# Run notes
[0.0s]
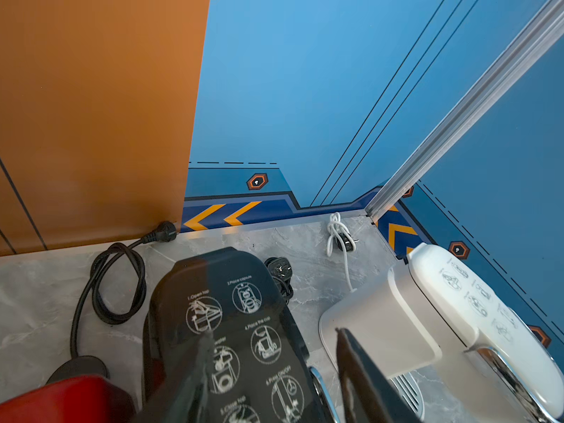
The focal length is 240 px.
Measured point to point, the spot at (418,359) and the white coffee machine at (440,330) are 5.3 centimeters apart.
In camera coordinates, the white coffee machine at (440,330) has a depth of 28.4 centimeters.
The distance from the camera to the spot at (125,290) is 36.1 centimeters.
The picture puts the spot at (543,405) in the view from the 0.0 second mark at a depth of 23.8 centimeters.
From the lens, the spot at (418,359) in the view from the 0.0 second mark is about 30.8 centimeters away.
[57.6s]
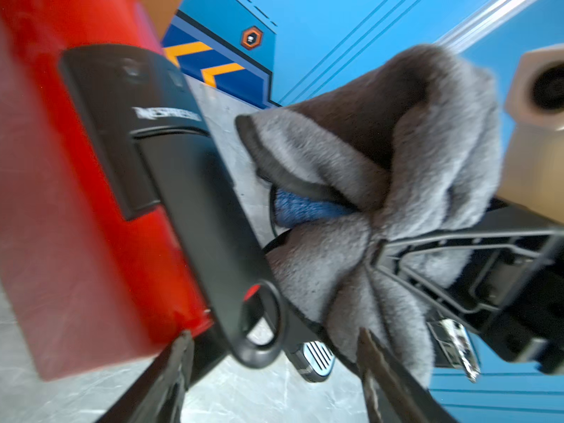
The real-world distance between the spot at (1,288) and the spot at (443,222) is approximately 30.9 centimeters.
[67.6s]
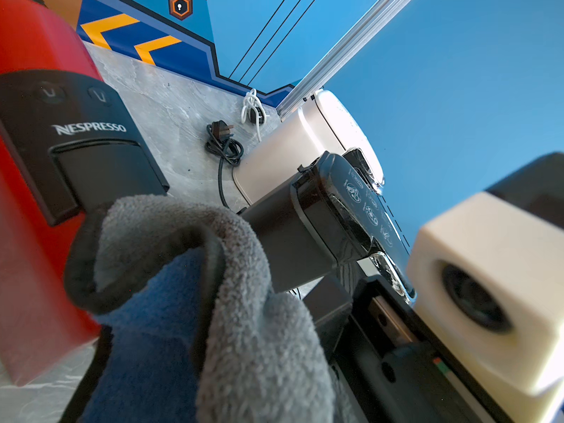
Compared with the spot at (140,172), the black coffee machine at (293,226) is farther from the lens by 14.4 centimeters.
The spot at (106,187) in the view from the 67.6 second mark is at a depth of 11.7 centimeters.
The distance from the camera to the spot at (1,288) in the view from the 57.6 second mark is 18.2 centimeters.
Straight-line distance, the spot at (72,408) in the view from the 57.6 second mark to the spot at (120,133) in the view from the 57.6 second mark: 22.9 centimeters.
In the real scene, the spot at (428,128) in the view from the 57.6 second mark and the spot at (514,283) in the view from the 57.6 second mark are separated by 9.4 centimeters, point to point.
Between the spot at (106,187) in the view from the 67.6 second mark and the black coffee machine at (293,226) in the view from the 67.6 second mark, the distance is 19.1 centimeters.
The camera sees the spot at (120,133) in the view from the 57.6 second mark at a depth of 9.3 centimeters.
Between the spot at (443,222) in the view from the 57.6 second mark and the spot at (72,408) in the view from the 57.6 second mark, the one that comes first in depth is the spot at (443,222) in the view from the 57.6 second mark.
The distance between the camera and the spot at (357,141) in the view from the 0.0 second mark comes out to 51.0 centimeters.
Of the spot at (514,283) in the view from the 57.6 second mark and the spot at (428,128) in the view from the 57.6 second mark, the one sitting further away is the spot at (514,283) in the view from the 57.6 second mark.
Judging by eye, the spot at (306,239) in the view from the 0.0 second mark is 57.6 centimeters from the camera.
